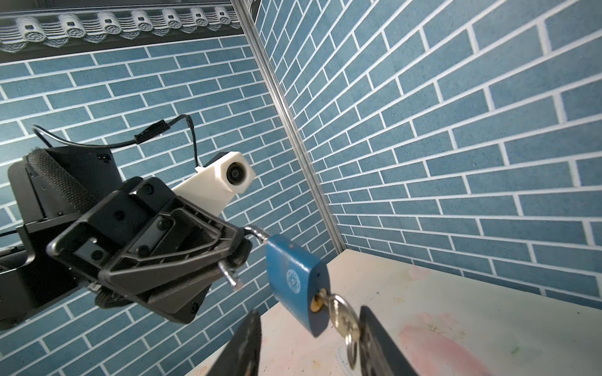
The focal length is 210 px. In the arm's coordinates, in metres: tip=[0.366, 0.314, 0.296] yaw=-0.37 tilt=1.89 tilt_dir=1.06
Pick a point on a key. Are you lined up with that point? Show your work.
Key: at (337, 309)
Going straight down, the gripper lands at: (303, 318)
Offset right in the image ≈ 0.016 m
Offset up in the image ≈ -0.006 m (as if seen from straight overhead; perspective puts the point's pixel above the landing spot)
Image right, in the arm's axes = (cos(yaw), sin(yaw)) = (cos(-0.37), sin(-0.37)) = (0.932, -0.362)
Image up, in the arm's axes = (-sin(yaw), cos(yaw)) = (0.362, 0.932)
Move = offset right · image right + offset up · image up = 0.016 · (0.932, -0.362) + (-0.006) · (0.362, 0.932) = (0.013, -0.011) m
Target = tip + move = (0.366, 0.314) + (0.013, -0.011) = (0.379, 0.303) m
Distance to move = √(0.013² + (-0.011)²) = 0.017 m
Lined up (within 0.02 m)? 0.017 < 0.02, so yes
